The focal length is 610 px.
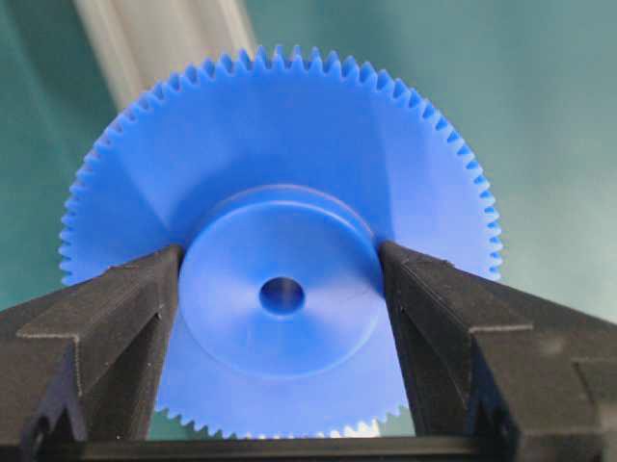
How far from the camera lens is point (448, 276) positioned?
0.416 ft

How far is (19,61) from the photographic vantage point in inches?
11.19

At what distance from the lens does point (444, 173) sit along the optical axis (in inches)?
6.30

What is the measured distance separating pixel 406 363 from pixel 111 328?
0.07m

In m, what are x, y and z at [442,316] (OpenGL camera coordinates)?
(0.027, -0.017, -0.114)

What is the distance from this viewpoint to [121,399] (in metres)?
0.13

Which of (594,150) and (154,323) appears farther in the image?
(594,150)

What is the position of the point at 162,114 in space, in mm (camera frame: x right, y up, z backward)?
(-34, 28, -153)

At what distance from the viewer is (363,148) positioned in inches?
6.21

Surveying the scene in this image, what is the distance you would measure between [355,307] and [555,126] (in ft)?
0.53

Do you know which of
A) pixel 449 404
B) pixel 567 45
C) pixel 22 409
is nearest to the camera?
pixel 22 409

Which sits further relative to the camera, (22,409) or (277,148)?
(277,148)

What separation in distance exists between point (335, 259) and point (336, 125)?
0.03m

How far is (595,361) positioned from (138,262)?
0.314 feet

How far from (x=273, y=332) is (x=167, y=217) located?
4.2 cm

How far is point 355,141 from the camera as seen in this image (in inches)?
6.18

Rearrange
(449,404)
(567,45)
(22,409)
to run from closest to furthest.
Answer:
(22,409)
(449,404)
(567,45)

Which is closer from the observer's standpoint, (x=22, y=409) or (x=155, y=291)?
(x=22, y=409)

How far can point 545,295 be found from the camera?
29.4 cm

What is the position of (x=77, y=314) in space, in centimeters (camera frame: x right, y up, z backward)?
(-3.8, -1.5, -10.6)

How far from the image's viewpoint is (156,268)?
137 mm

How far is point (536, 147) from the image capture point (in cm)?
27.1

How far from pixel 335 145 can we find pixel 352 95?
13 millimetres
